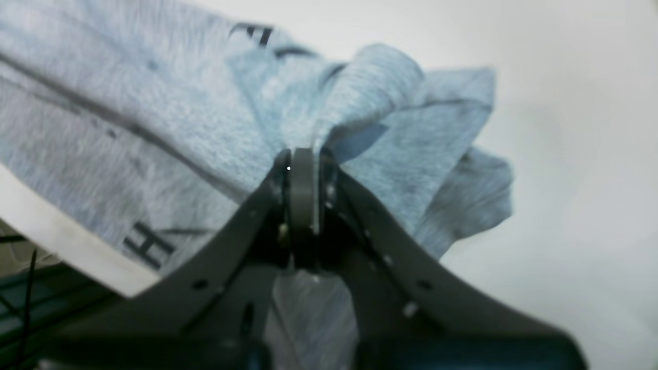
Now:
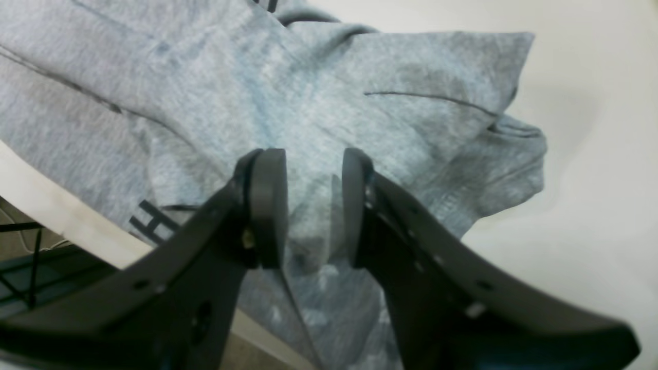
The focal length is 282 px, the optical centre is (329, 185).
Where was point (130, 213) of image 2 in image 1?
[124, 234]
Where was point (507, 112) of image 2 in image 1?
[477, 142]
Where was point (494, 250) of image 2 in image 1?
[468, 271]
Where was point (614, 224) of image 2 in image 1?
[577, 248]
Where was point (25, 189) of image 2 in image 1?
[21, 210]
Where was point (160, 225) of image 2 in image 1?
[153, 246]
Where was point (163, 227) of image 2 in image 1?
[156, 248]
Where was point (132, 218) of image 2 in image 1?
[126, 239]
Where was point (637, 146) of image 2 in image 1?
[597, 176]
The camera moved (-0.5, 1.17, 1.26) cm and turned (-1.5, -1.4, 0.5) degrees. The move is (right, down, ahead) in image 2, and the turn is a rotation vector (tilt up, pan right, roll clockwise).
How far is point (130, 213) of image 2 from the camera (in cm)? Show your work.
Match in image 1: (124, 234)
Lens distortion: small
Corrected for the turn = (124, 234) rotated by (1.5, 1.4, -0.5) degrees = (136, 227)
Shift in y = 227 - 213 = 14 px
Pixels from centre = 227 - 185 = 42 px
Depth = (focal length * move down - pixels from centre * move ahead) / shift = (282 * 1.17 - 42 * 1.26) / 14 = (329.94 - 52.92) / 14 = 277.02 / 14 = 19.8 cm
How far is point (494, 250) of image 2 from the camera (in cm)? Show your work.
Match in image 1: (468, 271)
Lens distortion: small
Corrected for the turn = (468, 271) rotated by (1.5, 1.4, -0.5) degrees = (476, 263)
Shift in x = 476 - 494 = -18 px
Pixels from centre = 476 - 329 = 147 px
Depth = (focal length * move right - pixels from centre * move ahead) / shift = (282 * (-0.5) - 147 * 1.26) / (-18) = (-141 - 185.22) / (-18) = -326.22 / (-18) = 18.1 cm
